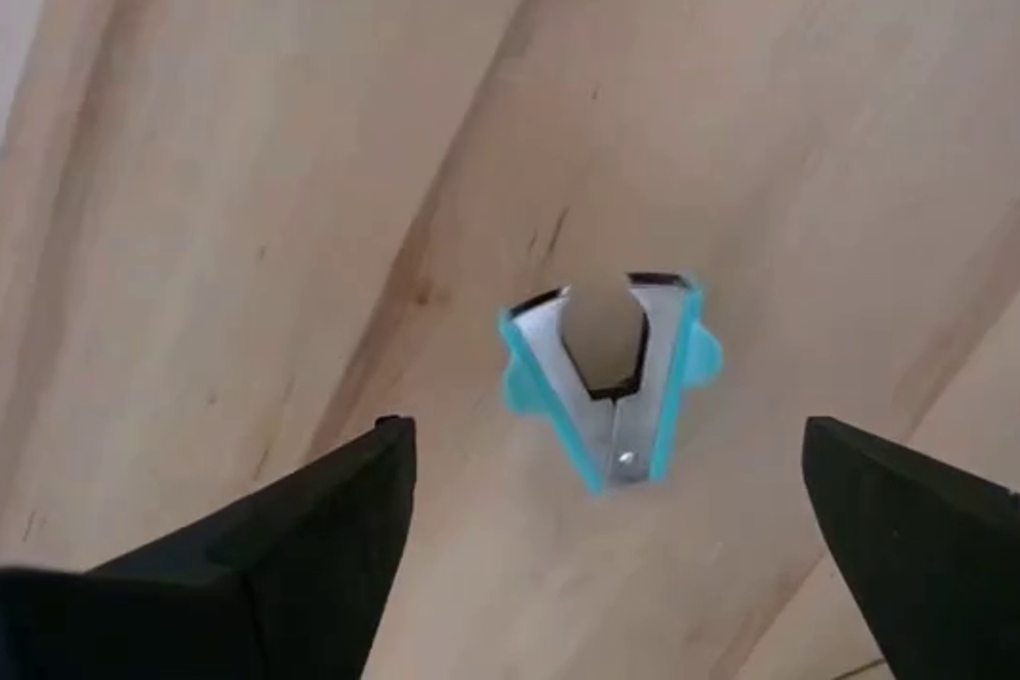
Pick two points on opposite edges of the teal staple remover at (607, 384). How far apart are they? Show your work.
Actual size ≈ 5.0 cm
Opposite edges: (507, 404), (721, 362)
Size in pixels = sqrt((721 - 507)^2 + (404 - 362)^2) = 218 px
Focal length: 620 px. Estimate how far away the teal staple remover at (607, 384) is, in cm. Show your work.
Depth = focal length * actual size / size in pixels = 620 * 5.0 / 218 = 14.2 cm
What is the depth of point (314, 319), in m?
0.156
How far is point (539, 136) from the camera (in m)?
0.146
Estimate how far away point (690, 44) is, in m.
0.142
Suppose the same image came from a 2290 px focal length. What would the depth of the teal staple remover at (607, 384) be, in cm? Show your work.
Depth = focal length * actual size / size in pixels = 2290 * 5.0 / 218 = 52.5 cm
